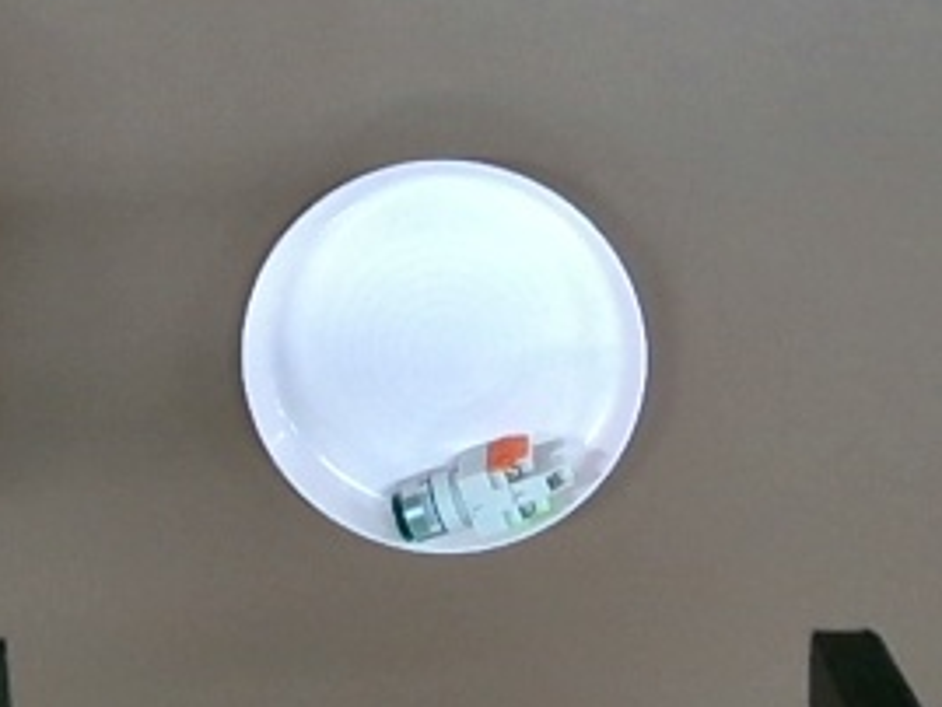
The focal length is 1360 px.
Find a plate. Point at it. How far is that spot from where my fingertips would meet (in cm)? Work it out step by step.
Where the fingertips would meet: pixel (412, 659), depth ≈ 16.4 cm
Plate: pixel (442, 309), depth ≈ 62.6 cm
Ahead = object depth - fingertip depth = 62.6 - 16.4 = 46.2 cm
Right of the fingertips ≈ -1.6 cm
Down from the fingertips ≈ 0.6 cm
Total distance = √(ahead² + right² + down²) = √(46.2² + (-1.6)² + 0.6²) = 46.2 cm
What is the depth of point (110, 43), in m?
0.620
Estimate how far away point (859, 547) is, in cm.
63.9
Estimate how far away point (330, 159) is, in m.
0.624
